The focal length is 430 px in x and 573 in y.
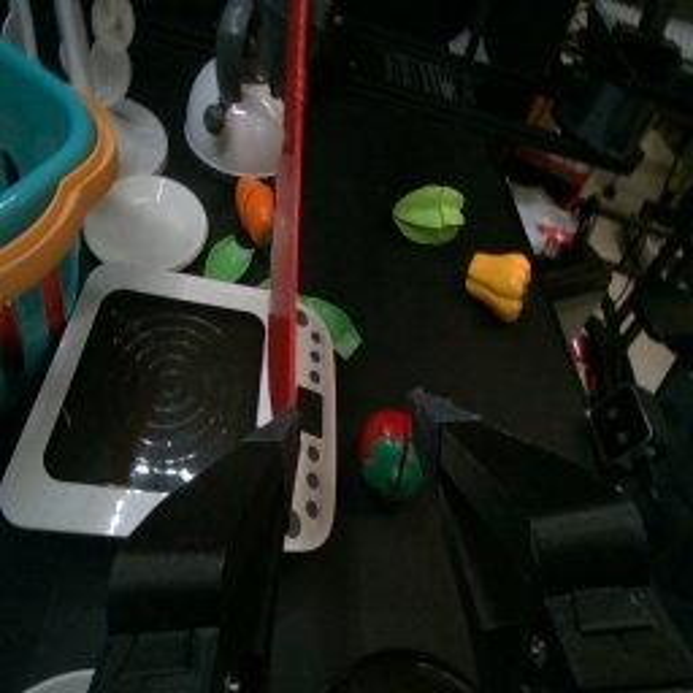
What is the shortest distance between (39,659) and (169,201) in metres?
0.256

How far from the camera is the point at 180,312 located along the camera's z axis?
282mm

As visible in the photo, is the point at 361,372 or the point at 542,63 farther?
the point at 542,63

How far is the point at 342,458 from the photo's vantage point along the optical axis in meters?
0.298

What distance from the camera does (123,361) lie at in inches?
10.05

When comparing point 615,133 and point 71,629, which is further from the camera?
point 615,133

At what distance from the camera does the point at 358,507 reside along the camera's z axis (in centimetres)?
28.3

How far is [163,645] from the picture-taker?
2.69 inches

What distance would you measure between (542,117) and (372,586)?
0.824 m

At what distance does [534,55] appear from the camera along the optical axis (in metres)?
0.828

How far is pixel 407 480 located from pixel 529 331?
0.741 feet

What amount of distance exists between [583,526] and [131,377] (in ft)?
0.809

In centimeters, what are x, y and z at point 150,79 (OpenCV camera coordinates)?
(-21.4, -22.2, 45.6)

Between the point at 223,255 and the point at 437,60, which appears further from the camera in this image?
the point at 437,60

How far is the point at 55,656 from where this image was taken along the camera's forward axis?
0.666 ft

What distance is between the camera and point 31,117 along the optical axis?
236mm

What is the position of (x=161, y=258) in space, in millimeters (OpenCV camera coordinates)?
(-144, -54, 326)
